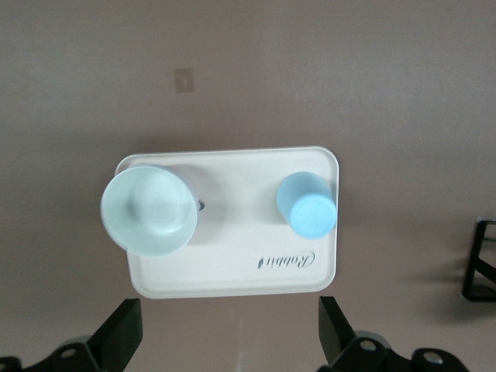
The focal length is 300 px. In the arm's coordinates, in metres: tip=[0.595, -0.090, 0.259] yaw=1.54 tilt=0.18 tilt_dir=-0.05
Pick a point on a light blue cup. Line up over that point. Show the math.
Light blue cup: pixel (304, 198)
Where the gripper would land: (243, 182)
Offset right in the image ~ 0.071 m
Offset up in the image ~ 0.002 m
Image right, in the arm's axes = (cos(yaw), sin(yaw)) = (cos(1.54), sin(1.54)) = (0.031, 1.000)
Image up, in the arm's axes = (-sin(yaw), cos(yaw)) = (-1.000, 0.031)
Move = offset right * image right + offset up * image up = 0.071 * (0.031, 1.000) + 0.002 * (-1.000, 0.031) = (0.000, 0.071) m
Goal = tip + move = (0.595, -0.090) + (0.000, 0.071) = (0.595, -0.019) m
Distance to move = sqrt(0.000**2 + 0.071**2) = 0.071 m
Lined up before moving (within 0.02 m)? 0.071 >= 0.02, so no
